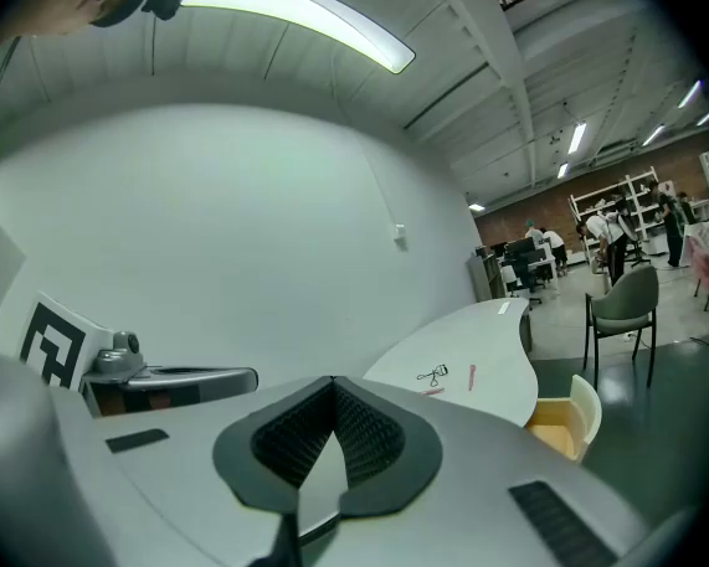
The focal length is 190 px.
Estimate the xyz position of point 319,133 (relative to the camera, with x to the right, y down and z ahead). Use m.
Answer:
(-0.185, -0.887, 0.926)

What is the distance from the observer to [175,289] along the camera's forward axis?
423mm

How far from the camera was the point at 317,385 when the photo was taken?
99 millimetres

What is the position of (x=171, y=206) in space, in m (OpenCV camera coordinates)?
(-0.605, -0.265, 0.439)

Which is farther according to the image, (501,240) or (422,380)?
(501,240)

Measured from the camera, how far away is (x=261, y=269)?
60.8 centimetres

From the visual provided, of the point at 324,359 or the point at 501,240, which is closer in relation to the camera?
the point at 324,359

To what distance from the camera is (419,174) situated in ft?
5.118

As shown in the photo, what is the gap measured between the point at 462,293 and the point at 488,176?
12.046 feet

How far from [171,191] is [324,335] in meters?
0.783

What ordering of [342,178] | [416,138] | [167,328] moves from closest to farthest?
[167,328]
[342,178]
[416,138]

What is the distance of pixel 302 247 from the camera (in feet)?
2.380

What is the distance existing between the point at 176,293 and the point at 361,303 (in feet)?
2.340

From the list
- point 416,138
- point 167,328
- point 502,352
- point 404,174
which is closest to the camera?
point 167,328

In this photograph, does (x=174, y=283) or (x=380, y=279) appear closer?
(x=174, y=283)

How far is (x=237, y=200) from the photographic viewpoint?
0.591 metres

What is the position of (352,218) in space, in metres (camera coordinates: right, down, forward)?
(-0.010, -0.326, 0.924)

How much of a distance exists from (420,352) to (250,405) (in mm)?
801

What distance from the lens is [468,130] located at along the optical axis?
6.389 feet

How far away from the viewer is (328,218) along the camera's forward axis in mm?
835

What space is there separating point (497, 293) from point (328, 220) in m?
2.126

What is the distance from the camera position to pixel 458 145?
2259 mm

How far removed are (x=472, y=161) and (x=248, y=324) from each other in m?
3.948
